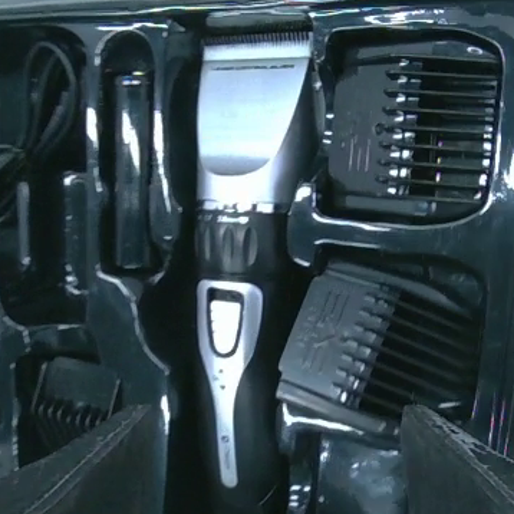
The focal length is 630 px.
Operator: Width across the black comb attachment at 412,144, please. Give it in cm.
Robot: Roughly 4.6 cm.
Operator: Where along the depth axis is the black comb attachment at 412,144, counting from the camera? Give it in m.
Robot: Somewhere near 0.172 m.
